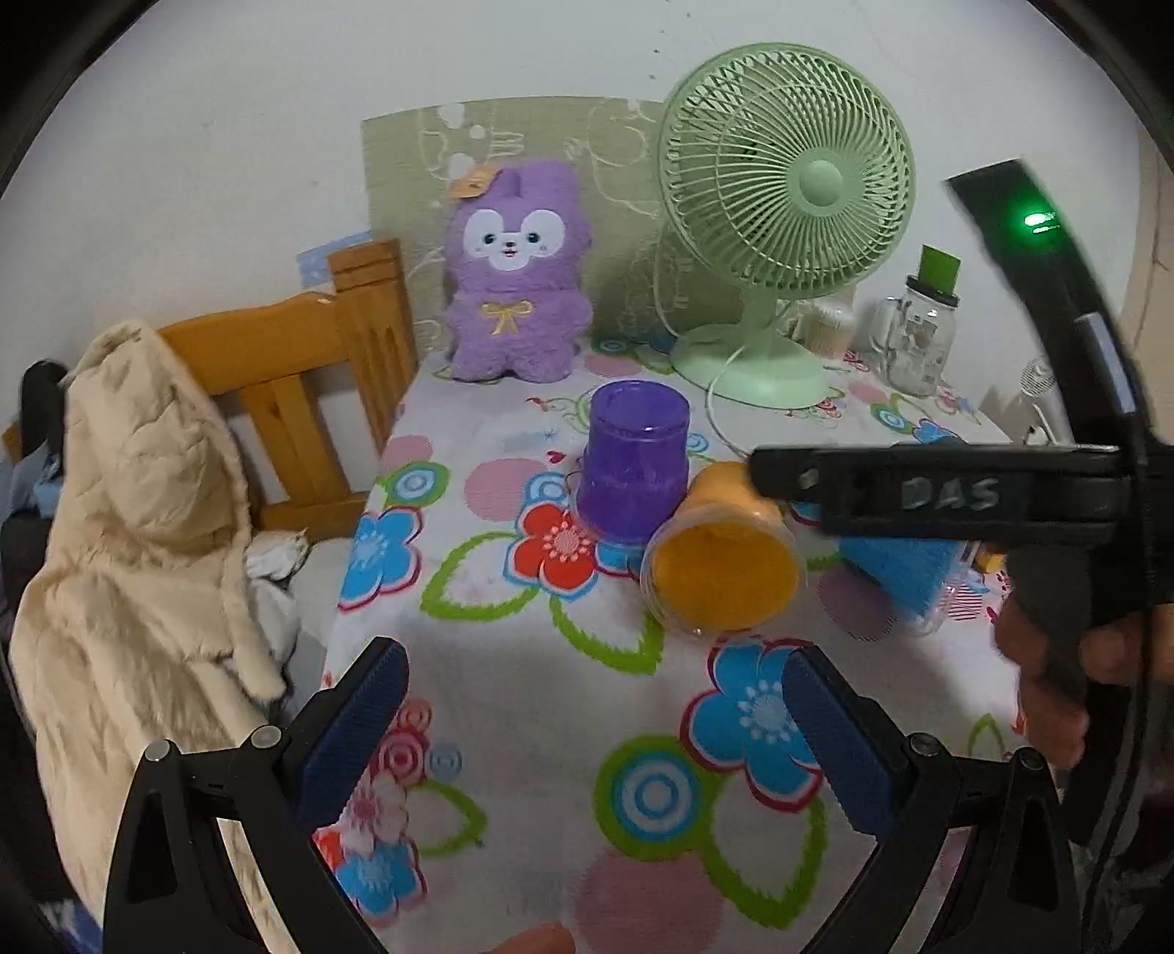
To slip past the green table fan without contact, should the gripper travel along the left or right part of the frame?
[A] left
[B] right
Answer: A
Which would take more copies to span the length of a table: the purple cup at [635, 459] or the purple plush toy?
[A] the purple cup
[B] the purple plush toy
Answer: A
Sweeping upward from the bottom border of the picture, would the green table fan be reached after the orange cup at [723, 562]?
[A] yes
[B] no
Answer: A
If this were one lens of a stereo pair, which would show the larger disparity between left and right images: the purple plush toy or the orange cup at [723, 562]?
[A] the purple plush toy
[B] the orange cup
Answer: B
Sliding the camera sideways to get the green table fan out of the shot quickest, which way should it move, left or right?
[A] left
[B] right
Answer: A
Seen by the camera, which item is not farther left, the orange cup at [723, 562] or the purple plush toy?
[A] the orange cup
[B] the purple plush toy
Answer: A
